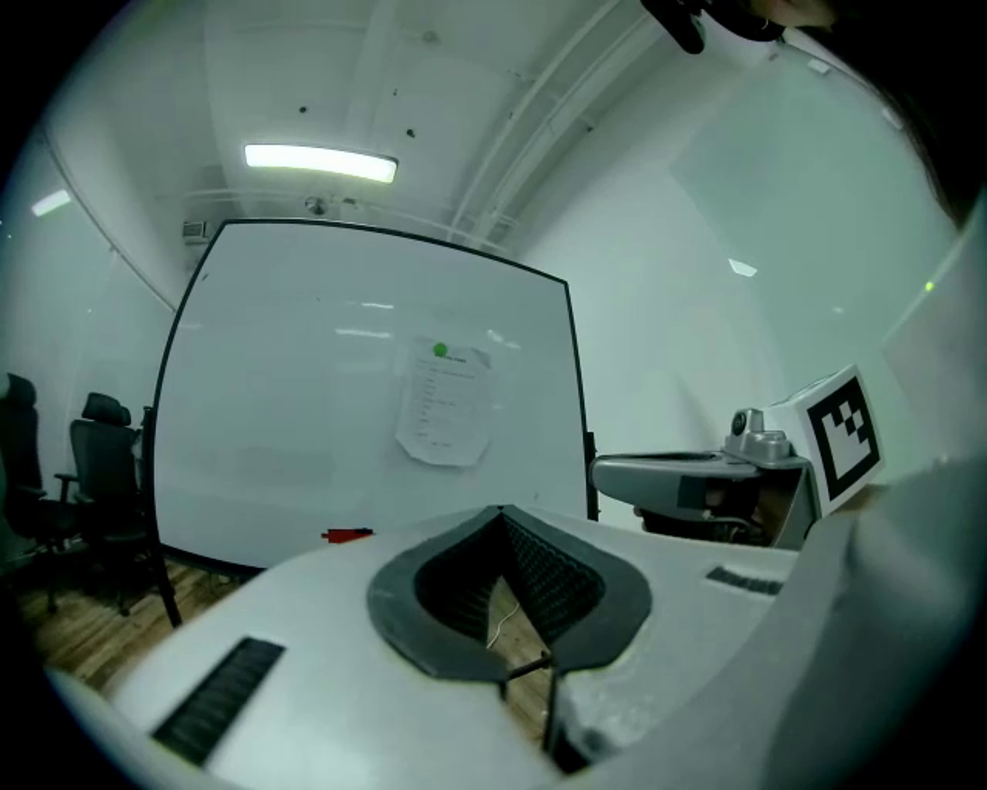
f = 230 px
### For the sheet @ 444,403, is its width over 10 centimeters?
Yes

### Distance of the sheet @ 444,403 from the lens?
Approx. 0.551 meters

